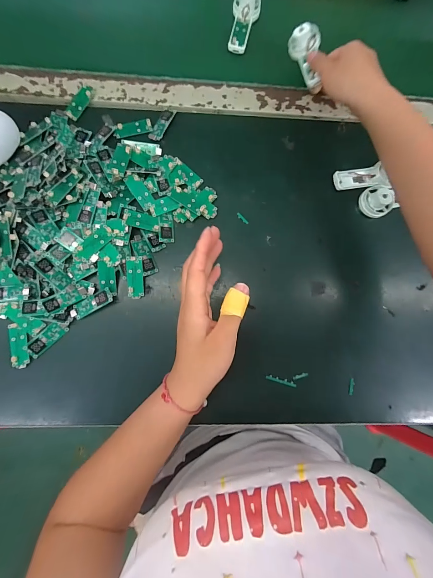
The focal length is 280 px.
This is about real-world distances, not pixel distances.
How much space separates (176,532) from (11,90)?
1.670 ft

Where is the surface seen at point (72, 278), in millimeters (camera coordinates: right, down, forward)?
(-168, -16, 328)

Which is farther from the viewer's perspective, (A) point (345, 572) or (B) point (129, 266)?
(B) point (129, 266)

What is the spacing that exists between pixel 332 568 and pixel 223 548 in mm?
67

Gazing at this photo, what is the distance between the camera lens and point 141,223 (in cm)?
33.5

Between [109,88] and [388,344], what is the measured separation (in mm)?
515

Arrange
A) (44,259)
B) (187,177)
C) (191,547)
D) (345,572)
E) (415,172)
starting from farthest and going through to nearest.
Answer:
(187,177), (44,259), (415,172), (191,547), (345,572)

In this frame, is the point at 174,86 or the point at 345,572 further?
the point at 174,86

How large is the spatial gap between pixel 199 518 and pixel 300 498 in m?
0.075

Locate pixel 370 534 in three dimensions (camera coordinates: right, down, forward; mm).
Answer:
(99, 154, 192)

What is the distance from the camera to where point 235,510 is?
8.52 inches

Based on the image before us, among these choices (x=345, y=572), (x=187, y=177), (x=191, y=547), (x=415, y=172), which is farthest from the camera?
(x=187, y=177)

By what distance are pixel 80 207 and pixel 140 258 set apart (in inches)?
3.58

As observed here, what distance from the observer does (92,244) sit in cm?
31.9

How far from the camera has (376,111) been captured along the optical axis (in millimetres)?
282

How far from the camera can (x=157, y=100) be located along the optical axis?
1.165 ft

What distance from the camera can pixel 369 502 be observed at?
0.207 m

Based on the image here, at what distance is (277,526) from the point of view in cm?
20.5

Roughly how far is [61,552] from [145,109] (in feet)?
1.591

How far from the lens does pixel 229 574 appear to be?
189 millimetres

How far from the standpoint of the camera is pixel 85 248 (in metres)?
0.316

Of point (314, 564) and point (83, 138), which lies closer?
point (314, 564)

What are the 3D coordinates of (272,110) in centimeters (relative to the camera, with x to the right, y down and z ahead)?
(7.7, -25.1, 36.3)
